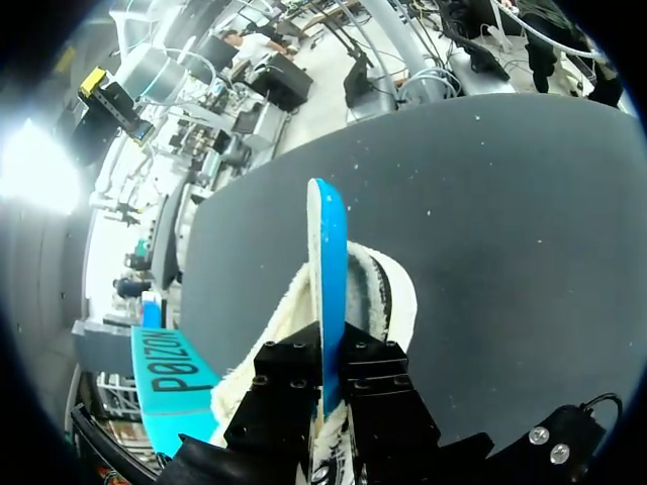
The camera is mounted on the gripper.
How much farther the blue insole seen at [326, 253] is than the spot at pixel [398, 395] from the camera: 3 centimeters.
From the camera's viewpoint, the farther of the spot at pixel [235, 354] and the spot at pixel [450, 99] is the spot at pixel [235, 354].
The camera's distance to the spot at pixel [210, 178] comes out to 256 centimeters.
Depth comparison of the spot at pixel [496, 300] and the spot at pixel [400, 357]: the farther is the spot at pixel [496, 300].
Measured from the camera, the spot at pixel [478, 329] is 10 centimeters away.
The estimated distance from the spot at pixel [210, 178] to the blue insole seen at [326, 253] is 315 centimeters.
